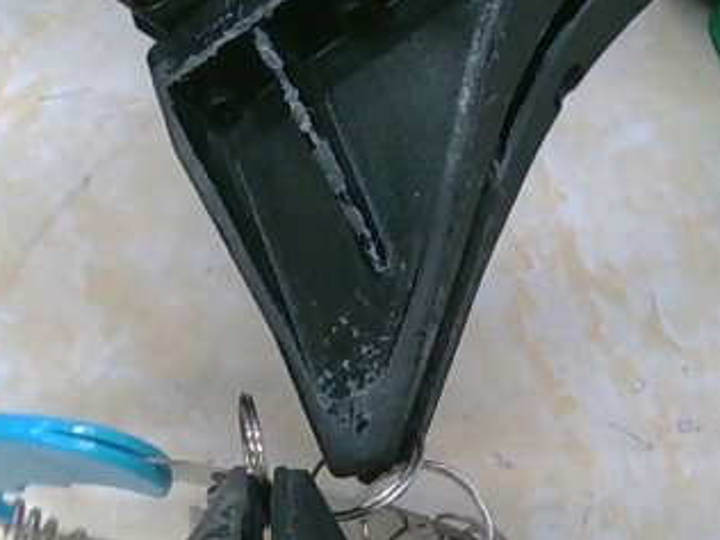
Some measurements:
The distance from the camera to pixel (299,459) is 32.3 centimetres.
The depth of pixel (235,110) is 16.9 centimetres.
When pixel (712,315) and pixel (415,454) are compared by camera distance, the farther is pixel (712,315).
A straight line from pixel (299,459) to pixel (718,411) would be 17.4 centimetres long.
